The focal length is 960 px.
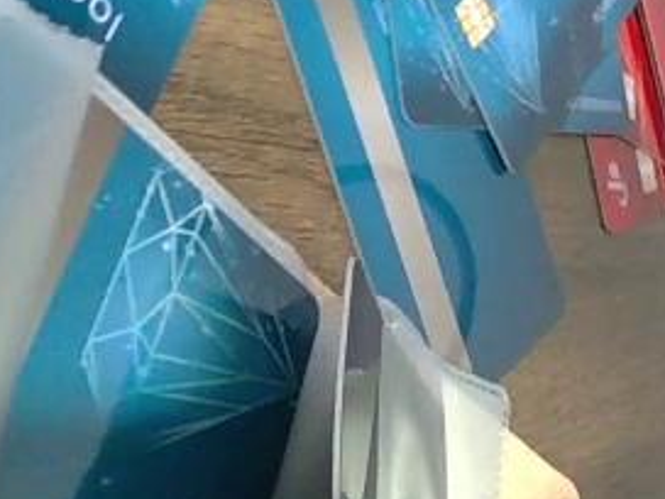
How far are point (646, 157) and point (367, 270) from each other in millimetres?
111

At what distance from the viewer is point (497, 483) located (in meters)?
0.141

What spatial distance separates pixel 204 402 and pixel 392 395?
0.026 m

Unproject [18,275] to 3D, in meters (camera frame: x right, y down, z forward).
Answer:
(-0.028, 0.002, 0.085)

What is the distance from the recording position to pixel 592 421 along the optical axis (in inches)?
7.57

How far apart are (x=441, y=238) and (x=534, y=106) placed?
1.68 inches

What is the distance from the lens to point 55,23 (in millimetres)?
104

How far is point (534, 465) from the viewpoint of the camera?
0.165 m

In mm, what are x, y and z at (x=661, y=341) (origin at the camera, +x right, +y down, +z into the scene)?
(76, 21, 222)

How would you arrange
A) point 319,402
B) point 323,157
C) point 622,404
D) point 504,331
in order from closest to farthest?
point 319,402, point 323,157, point 504,331, point 622,404

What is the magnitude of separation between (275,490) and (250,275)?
25mm

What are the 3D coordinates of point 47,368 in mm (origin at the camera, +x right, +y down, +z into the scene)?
(-26, 11, 89)

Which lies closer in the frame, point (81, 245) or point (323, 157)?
point (81, 245)

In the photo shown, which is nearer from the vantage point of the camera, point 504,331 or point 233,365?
point 233,365

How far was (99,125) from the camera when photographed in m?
0.094

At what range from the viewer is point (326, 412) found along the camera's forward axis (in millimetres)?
108

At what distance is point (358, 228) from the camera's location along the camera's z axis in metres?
0.142

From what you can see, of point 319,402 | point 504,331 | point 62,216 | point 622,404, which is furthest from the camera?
point 622,404

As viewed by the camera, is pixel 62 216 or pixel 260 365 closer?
pixel 62 216

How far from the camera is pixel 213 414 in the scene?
10.4 centimetres

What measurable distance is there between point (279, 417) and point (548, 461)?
8.2cm

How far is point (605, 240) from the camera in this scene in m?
0.206
